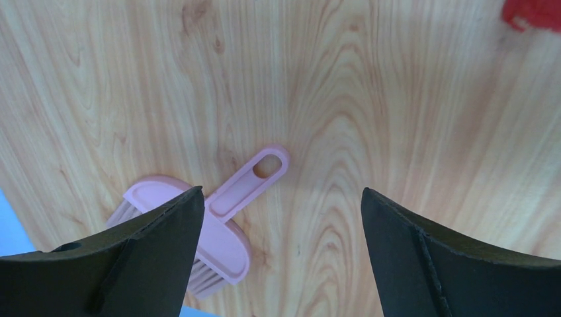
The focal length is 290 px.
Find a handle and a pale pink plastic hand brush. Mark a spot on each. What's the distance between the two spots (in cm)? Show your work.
Handle: at (246, 185), depth: about 20.0 cm
Pale pink plastic hand brush: at (223, 257), depth: about 24.2 cm
Difference across the image: about 6.9 cm
Depth difference = 24.2 - 20.0 = 4.2 cm
Distance = sqrt(difference across the image^2 + depth difference^2) = sqrt(6.9^2 + 4.2^2) = 8.1 cm
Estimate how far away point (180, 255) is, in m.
0.114
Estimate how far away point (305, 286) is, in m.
0.242
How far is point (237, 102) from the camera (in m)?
0.173
